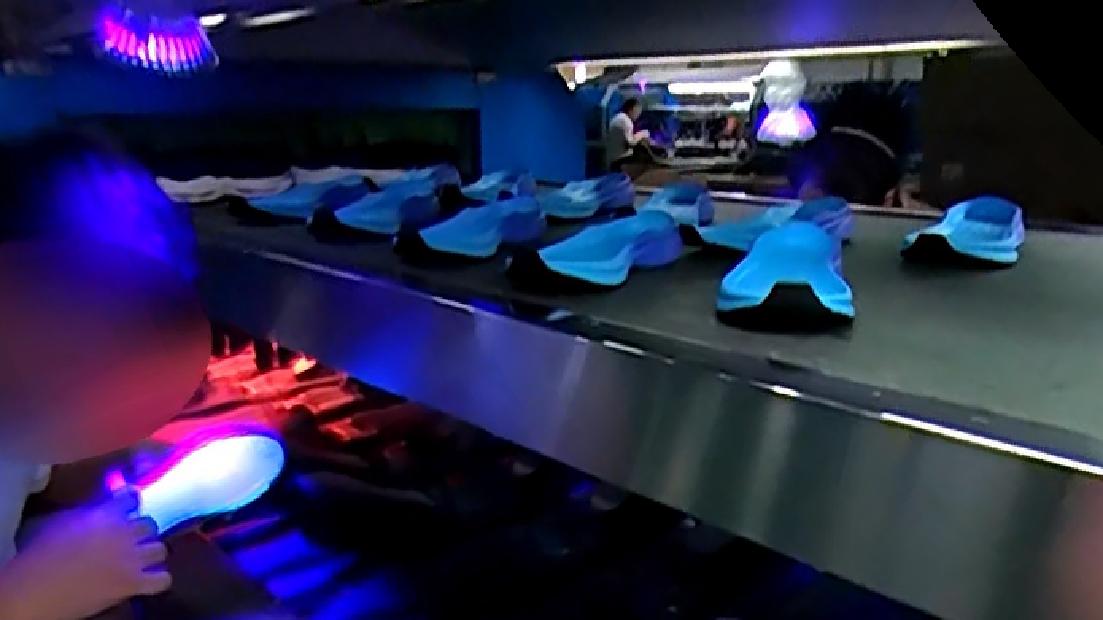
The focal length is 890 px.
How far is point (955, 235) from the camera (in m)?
0.898
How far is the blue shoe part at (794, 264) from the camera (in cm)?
69.5
